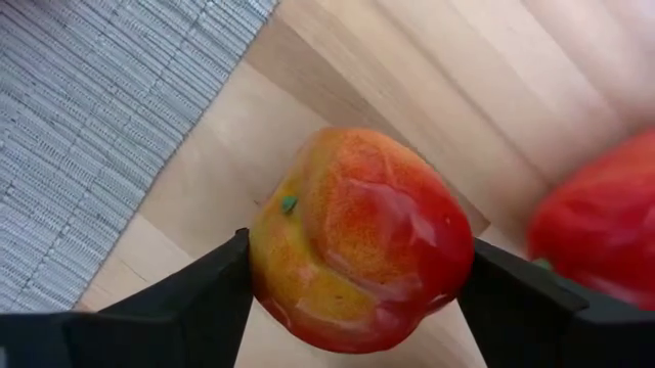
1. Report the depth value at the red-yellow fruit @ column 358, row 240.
Somewhere near 8cm.
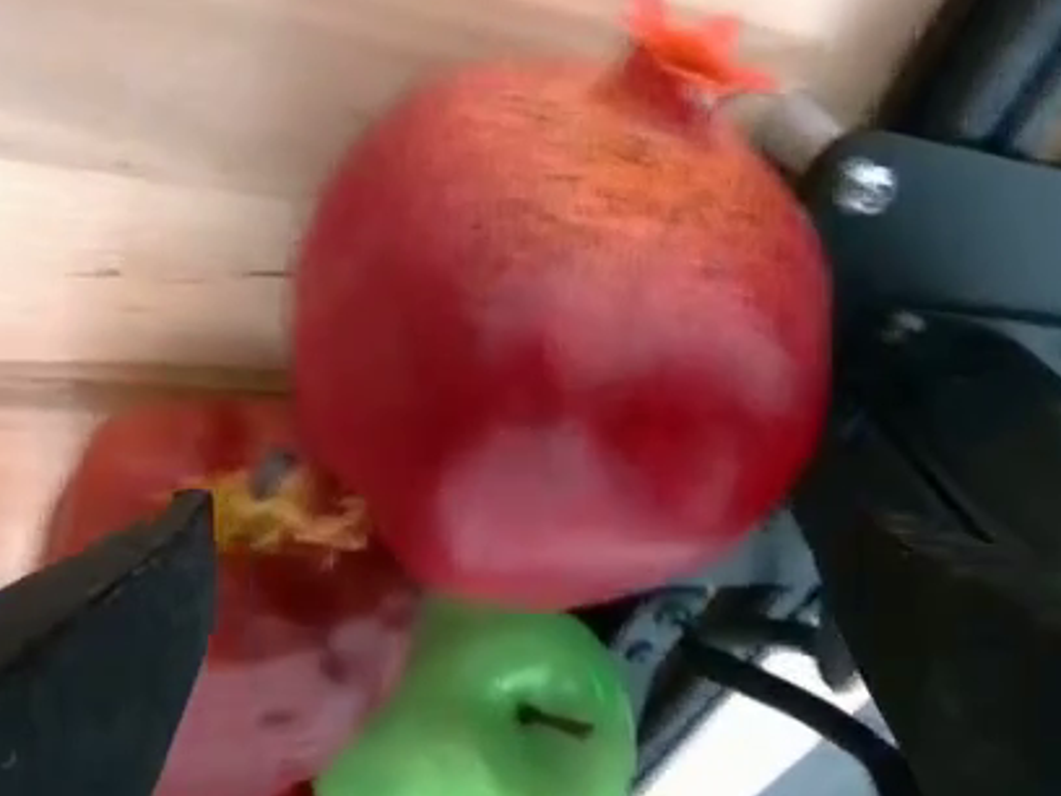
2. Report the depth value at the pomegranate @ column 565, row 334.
Somewhere near 10cm.
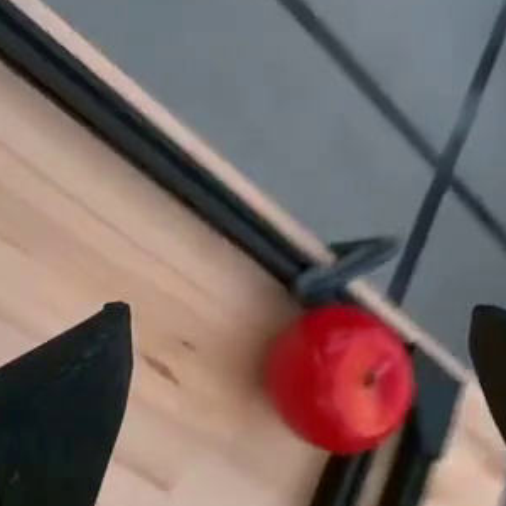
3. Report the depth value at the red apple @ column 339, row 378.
Somewhere near 29cm.
